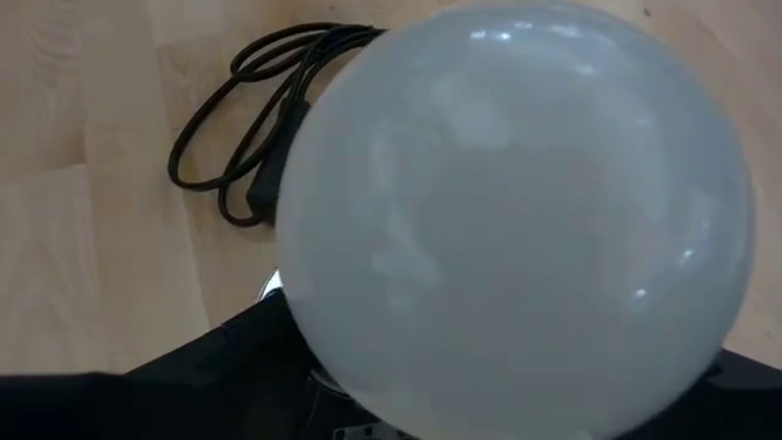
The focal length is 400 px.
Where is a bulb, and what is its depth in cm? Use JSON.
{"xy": [513, 220], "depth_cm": 5.6}
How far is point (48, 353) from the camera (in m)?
0.170
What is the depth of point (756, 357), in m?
0.192
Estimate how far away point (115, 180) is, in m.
0.200
